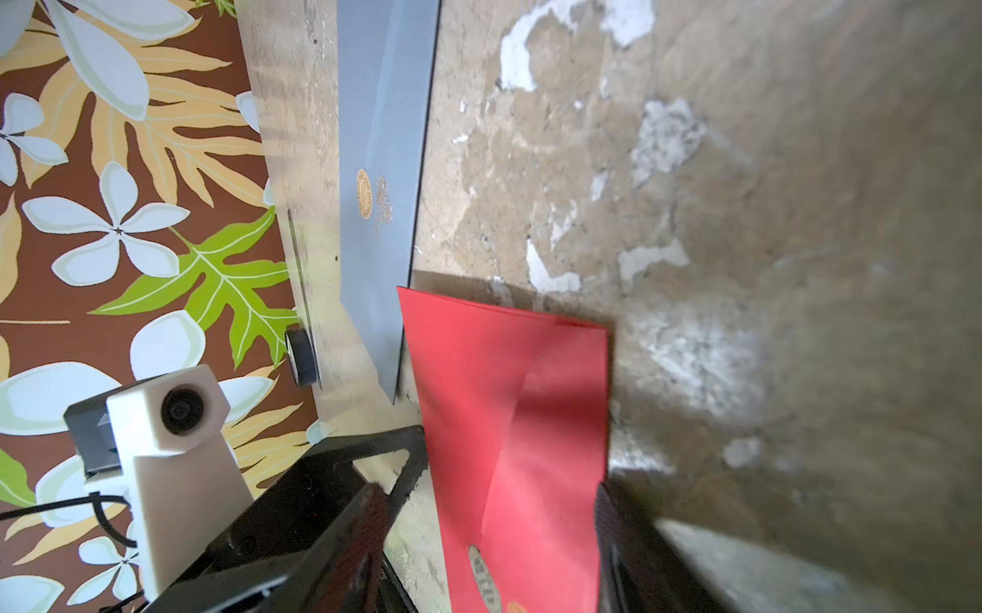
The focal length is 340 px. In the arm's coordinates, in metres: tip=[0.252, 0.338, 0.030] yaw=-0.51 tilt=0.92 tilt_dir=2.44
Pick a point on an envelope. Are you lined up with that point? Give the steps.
Envelope: pixel (509, 371)
Going straight down, the gripper lands at: (544, 466)
Error right in the picture ≈ -0.017 m
Error up in the picture ≈ 0.024 m
Picture right, in the arm's axes = (cos(yaw), sin(yaw)) = (cos(-0.51), sin(-0.51)) = (0.873, -0.488)
Picture up, in the arm's axes = (-sin(yaw), cos(yaw)) = (0.488, 0.873)
Move = error right × picture right + error up × picture up = -0.017 × (0.873, -0.488) + 0.024 × (0.488, 0.873) = (-0.003, 0.029) m
Target = tip + move = (0.252, 0.338) + (-0.003, 0.029) = (0.249, 0.367) m
Length of the move = √((-0.003)² + 0.029²) = 0.029 m
Lined up (within 0.02 m)? 0.029 ≥ 0.02, so no
